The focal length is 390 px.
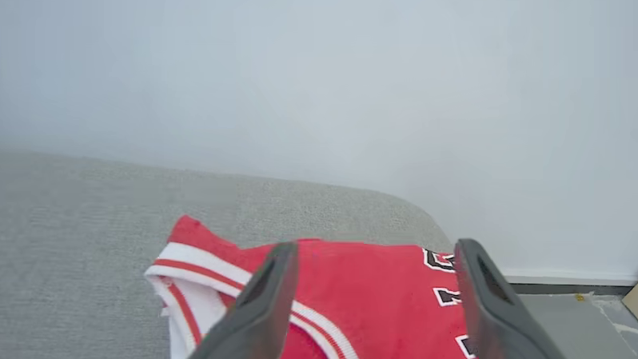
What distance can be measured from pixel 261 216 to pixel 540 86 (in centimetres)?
47.2

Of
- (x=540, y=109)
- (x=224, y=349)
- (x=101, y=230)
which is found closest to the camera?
(x=224, y=349)

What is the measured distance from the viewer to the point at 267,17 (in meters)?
0.50

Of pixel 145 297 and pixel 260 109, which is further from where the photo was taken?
pixel 260 109

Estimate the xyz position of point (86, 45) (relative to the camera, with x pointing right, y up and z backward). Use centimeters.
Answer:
(-24.9, 14.2, -49.4)

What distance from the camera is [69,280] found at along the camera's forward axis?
0.26 m

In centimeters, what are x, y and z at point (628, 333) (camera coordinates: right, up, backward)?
(82.8, -40.6, -87.2)

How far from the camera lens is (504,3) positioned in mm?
511

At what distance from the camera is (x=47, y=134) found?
1.760ft

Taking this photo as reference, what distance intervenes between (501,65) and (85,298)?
1.813 ft

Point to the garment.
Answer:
[389, 356]

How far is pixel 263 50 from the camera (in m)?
0.51

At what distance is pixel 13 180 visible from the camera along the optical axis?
1.122ft

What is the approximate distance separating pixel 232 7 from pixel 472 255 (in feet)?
1.52

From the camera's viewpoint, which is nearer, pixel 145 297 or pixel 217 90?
pixel 145 297

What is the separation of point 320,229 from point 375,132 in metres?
0.25

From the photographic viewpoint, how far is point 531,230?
2.357ft

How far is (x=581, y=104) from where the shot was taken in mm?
592
